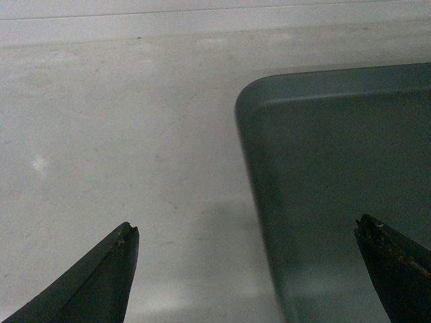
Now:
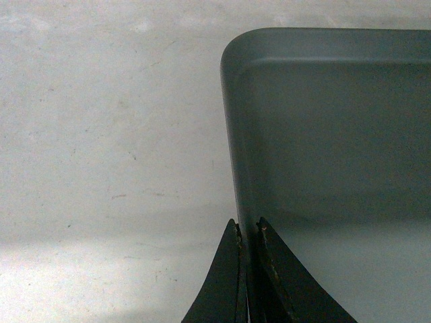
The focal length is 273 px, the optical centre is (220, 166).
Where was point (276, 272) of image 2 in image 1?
on the gripper
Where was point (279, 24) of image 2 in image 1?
[286, 72]
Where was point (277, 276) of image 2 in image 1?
on the gripper
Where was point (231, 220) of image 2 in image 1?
on the gripper
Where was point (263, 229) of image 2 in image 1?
on the gripper
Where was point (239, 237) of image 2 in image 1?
on the gripper
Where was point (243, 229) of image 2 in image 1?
on the gripper
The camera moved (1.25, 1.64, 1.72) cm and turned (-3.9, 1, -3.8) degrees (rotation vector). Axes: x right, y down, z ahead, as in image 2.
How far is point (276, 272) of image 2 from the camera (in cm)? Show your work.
In image 1: it moves with the camera, so can't triangulate
Depth by eye ~ 7.2 cm
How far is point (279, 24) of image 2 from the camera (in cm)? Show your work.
In image 1: (286, 72)
Lens distortion: small
Corrected for the turn = (286, 72) rotated by (3.9, -1, 3.8) degrees = (289, 56)
Parallax in y = 56 - 24 = 32 px
Pixels from centre = 56 - 166 = -110 px
Depth = (focal length * move down - pixels from centre * move ahead) / parallax = (273 * 1.64 - (-110) * 1.72) / 32 = (447.72 - (-189.2)) / 32 = 636.92 / 32 = 19.9 cm
